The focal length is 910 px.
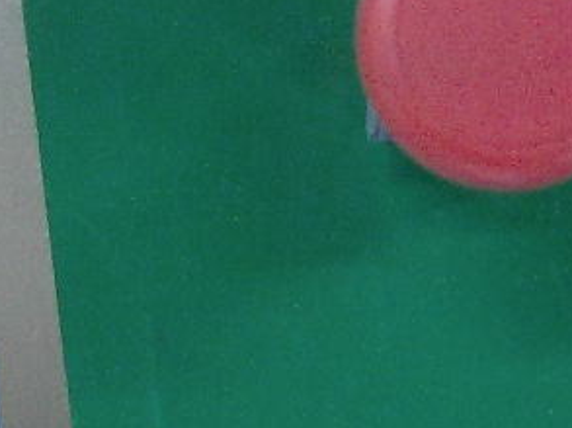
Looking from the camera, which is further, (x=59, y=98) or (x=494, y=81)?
(x=59, y=98)

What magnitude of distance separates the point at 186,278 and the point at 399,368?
0.047 meters

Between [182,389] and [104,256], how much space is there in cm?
3.2

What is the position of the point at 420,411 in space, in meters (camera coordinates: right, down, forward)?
(0.028, 0.041, 0.188)

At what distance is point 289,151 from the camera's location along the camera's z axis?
7.20 inches

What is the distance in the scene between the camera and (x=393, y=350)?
187 millimetres

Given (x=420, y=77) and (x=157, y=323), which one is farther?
(x=157, y=323)

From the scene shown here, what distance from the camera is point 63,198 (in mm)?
186

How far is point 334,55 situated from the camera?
18.0 centimetres

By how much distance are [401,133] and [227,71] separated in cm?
4.0

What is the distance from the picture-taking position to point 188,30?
0.181m

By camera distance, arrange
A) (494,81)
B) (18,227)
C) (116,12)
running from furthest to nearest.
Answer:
(18,227)
(116,12)
(494,81)

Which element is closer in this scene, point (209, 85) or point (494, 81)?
point (494, 81)

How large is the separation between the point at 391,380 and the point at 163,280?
5.1 centimetres

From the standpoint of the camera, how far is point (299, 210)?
18.4cm

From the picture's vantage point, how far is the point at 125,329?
7.42 inches

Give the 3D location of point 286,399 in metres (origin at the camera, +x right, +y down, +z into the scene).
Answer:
(0.000, 0.039, 0.189)

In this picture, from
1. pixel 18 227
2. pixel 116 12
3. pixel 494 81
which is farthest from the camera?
pixel 18 227

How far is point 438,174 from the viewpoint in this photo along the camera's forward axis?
0.597 ft

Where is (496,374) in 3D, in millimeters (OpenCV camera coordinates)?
(44, 33, 186)

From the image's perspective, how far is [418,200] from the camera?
7.20 inches

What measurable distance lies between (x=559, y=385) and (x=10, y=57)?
17.0 centimetres

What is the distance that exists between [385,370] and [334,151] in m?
0.047
